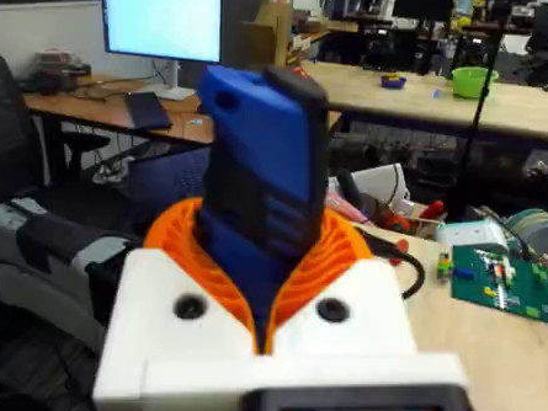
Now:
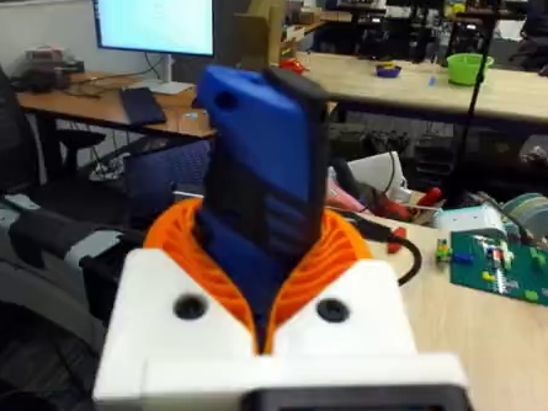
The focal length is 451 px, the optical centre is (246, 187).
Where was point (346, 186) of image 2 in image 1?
[349, 196]
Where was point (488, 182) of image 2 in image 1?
[491, 196]
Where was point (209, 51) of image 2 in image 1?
[216, 58]
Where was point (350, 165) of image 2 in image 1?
[353, 176]
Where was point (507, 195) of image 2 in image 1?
[510, 210]
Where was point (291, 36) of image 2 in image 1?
[297, 45]
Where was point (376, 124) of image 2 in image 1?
[379, 135]
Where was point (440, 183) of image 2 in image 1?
[442, 196]
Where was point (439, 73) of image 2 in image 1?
[443, 85]
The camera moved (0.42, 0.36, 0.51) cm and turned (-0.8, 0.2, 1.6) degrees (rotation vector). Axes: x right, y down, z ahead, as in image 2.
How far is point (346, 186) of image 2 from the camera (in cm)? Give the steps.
Match in image 1: (349, 196)
Lens distortion: small
Corrected for the turn = (349, 196) rotated by (0.8, -0.2, -1.6) degrees = (347, 187)
Shift in x = 347 - 346 = 1 px, too small to triangulate
Depth by eye ≈ 106.4 cm
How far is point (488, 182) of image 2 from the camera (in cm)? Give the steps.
Match in image 1: (491, 196)
Lens distortion: small
Corrected for the turn = (491, 196) rotated by (0.8, -0.2, -1.6) degrees = (489, 183)
Shift in x = 489 - 488 = 1 px, too small to triangulate
Depth by eye ≈ 215.3 cm
